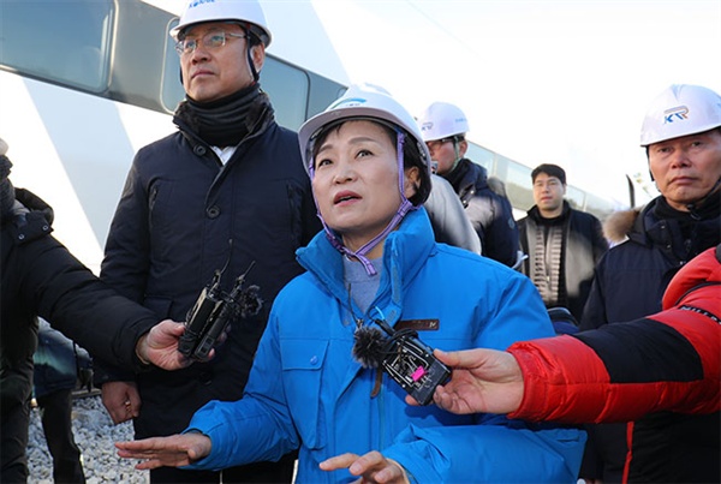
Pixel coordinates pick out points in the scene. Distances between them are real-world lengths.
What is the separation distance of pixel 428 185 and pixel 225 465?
1001 mm

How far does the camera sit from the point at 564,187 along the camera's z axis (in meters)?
6.30

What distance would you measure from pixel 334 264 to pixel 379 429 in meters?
0.48

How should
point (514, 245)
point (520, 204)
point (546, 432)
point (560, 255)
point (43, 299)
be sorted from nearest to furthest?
point (546, 432)
point (43, 299)
point (514, 245)
point (560, 255)
point (520, 204)

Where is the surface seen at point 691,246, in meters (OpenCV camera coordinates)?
(1.23, 0.02, 2.43)

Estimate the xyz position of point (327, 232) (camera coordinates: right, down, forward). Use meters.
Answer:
(-0.10, -0.03, 1.93)

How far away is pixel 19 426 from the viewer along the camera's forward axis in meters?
2.09

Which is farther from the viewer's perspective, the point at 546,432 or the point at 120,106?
the point at 120,106

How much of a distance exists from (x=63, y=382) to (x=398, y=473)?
9.83ft

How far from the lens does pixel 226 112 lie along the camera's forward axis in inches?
101

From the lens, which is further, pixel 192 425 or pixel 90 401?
pixel 90 401

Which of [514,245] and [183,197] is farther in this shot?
[514,245]

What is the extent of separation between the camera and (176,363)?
2.06m

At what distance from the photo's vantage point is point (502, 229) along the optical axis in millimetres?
4574

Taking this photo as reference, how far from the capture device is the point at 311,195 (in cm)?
259

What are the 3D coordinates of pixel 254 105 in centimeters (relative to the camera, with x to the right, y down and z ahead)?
(-42, -55, 263)

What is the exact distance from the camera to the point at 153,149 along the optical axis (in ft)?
8.73

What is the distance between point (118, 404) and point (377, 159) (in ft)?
4.69

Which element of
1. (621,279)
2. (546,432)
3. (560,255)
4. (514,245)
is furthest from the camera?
(560,255)

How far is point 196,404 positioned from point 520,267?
12.9ft

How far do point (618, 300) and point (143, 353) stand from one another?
1.79m

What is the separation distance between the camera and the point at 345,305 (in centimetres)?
180

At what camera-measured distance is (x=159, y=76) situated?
511cm
